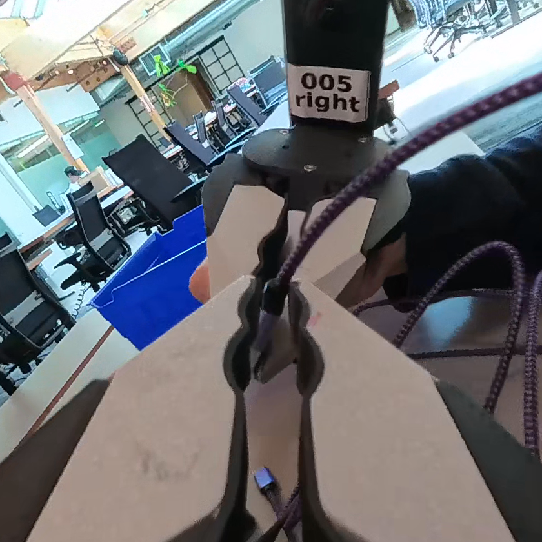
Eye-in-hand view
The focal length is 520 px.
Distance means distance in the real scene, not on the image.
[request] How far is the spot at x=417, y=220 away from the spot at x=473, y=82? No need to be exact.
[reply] They're about 480 centimeters apart.
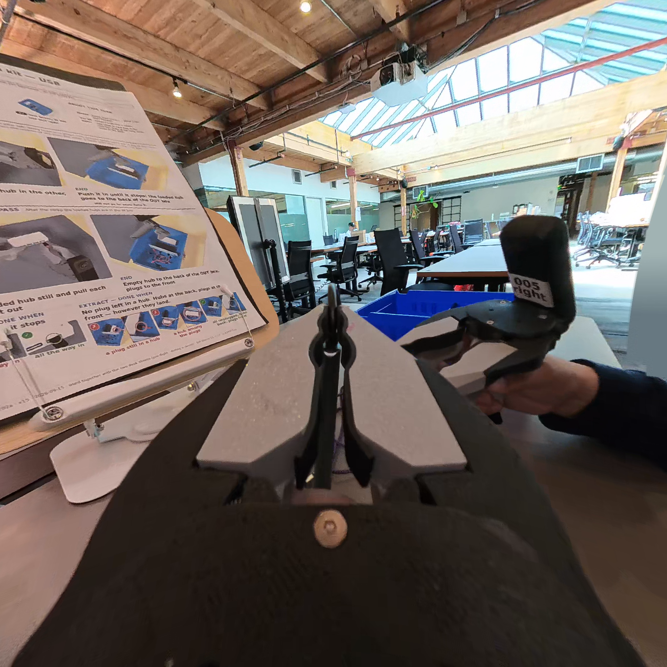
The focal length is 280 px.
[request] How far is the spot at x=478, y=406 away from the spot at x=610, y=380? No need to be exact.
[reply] They're about 12 centimeters apart.
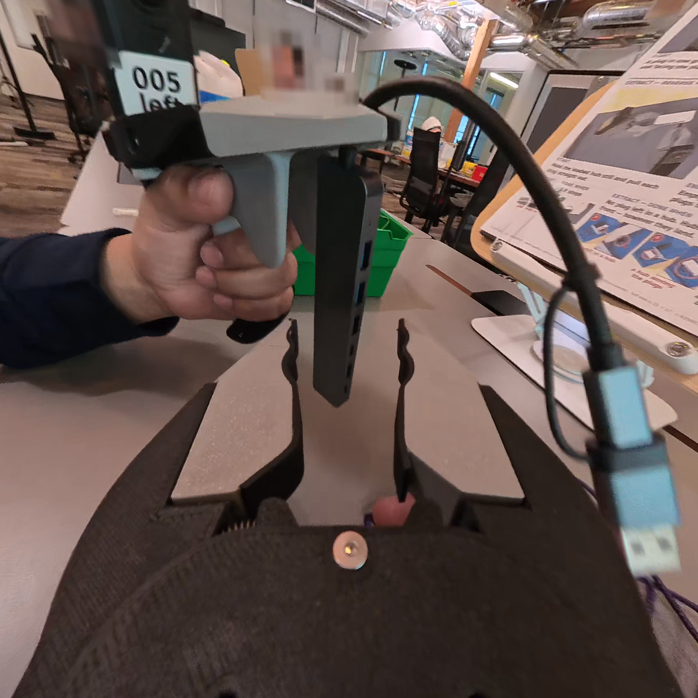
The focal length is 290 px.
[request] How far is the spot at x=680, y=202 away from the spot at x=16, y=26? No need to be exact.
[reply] They're about 745 centimeters apart.
